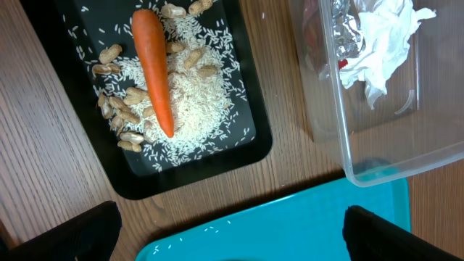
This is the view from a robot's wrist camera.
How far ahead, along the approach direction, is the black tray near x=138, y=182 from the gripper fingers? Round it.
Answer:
16 cm.
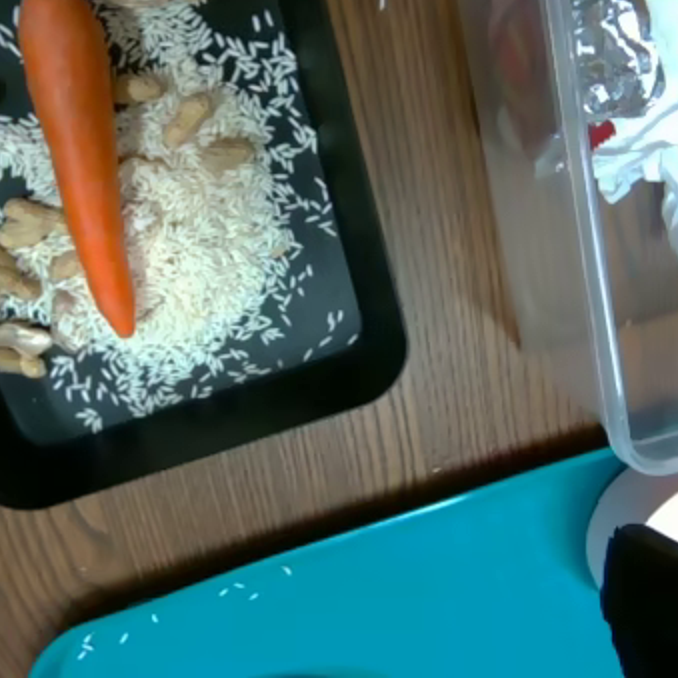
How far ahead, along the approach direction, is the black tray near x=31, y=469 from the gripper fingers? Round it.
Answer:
16 cm.
